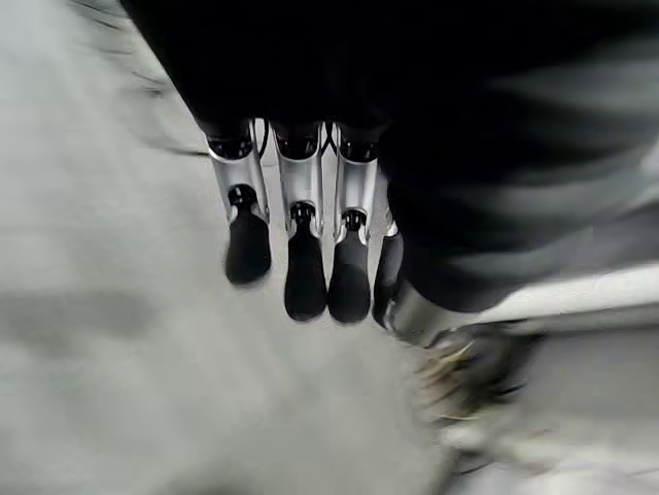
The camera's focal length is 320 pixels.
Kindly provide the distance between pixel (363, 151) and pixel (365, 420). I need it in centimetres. About 90.6cm.
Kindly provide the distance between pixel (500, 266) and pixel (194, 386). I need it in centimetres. About 64.3cm.
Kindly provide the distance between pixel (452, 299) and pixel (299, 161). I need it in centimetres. About 8.3cm.
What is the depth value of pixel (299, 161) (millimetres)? Depth: 130mm.
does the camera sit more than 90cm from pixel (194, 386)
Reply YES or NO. NO.
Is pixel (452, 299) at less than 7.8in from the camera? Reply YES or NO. YES.
